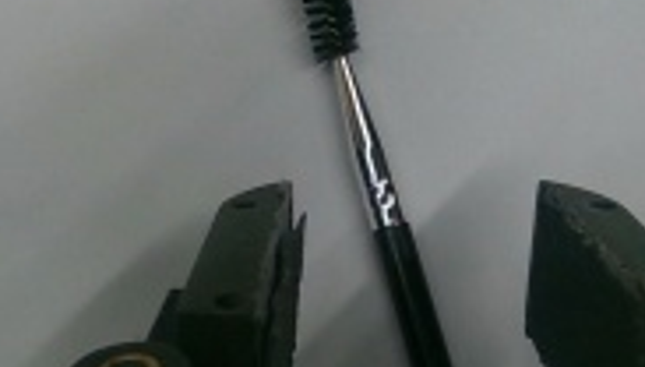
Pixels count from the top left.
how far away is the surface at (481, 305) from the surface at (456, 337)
0.7 centimeters
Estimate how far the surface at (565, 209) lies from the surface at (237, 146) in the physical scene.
6.0 centimeters
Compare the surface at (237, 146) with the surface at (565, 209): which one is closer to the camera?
the surface at (565, 209)
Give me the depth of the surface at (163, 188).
12.8 centimeters
